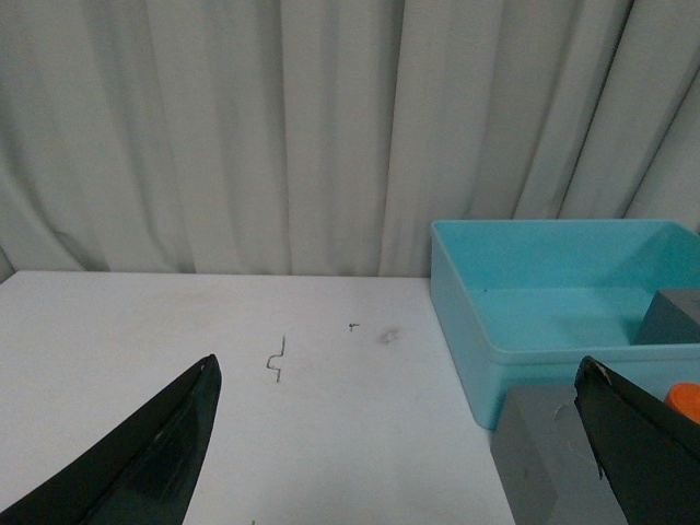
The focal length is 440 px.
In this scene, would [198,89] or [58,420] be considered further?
[198,89]

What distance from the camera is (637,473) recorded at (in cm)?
8.1

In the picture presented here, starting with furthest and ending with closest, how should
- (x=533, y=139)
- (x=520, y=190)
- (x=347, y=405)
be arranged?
(x=520, y=190)
(x=533, y=139)
(x=347, y=405)

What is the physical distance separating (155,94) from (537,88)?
420 mm

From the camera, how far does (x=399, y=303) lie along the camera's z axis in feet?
1.849

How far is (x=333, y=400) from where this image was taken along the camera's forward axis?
0.430m

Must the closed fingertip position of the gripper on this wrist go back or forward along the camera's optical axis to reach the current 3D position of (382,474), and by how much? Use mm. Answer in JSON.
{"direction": "forward", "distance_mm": 262}

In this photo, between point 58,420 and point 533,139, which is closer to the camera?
point 58,420

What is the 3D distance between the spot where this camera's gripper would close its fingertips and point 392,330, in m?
0.423

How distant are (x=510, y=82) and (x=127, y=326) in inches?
20.59

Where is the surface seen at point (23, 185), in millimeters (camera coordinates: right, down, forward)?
(-406, -104, 538)

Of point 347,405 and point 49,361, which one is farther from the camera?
point 49,361

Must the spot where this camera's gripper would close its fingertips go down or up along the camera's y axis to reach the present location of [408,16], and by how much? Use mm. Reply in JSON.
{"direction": "up", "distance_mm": 265}

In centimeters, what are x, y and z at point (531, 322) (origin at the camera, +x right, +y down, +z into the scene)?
(22.2, 6.5, 53.2)

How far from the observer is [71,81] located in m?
0.452

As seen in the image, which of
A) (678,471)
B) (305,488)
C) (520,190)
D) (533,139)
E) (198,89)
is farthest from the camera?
(520,190)

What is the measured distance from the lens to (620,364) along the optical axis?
351mm

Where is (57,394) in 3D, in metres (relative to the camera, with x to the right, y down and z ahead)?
(-0.293, 0.126, 0.433)

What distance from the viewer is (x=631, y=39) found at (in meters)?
0.438

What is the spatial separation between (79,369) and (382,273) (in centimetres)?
38.1

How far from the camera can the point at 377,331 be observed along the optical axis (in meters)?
0.517

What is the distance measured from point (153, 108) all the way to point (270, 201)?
0.166 metres

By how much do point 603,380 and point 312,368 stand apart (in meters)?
0.397

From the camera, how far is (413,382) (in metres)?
0.451

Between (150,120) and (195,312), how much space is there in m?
0.231

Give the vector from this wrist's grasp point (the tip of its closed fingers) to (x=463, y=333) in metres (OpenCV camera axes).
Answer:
(0.100, 0.040, 0.316)

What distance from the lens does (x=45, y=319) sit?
531mm
